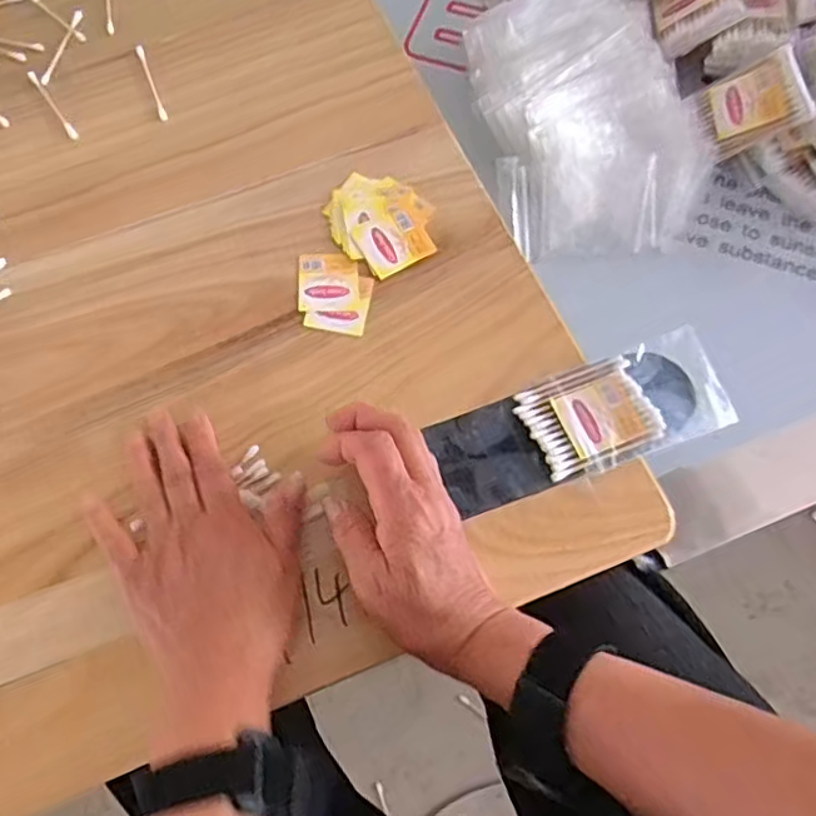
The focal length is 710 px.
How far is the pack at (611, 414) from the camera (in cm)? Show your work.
Opposite edges: (536, 445), (716, 372)
Actual span: about 11.9 cm
Span in pixels = sqrt((716 - 536)^2 + (445 - 372)^2) = 194 px
Distance from the camera = focal length * actual span / span in pixels = 710 * 11.9 / 194 = 43.6 cm
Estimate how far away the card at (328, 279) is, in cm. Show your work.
Opposite edges: (297, 283), (358, 283)
Actual span: about 4.1 cm
Span in pixels = 358 - 297 = 61 px
Distance from the camera = focal length * actual span / span in pixels = 710 * 4.1 / 61 = 47.7 cm
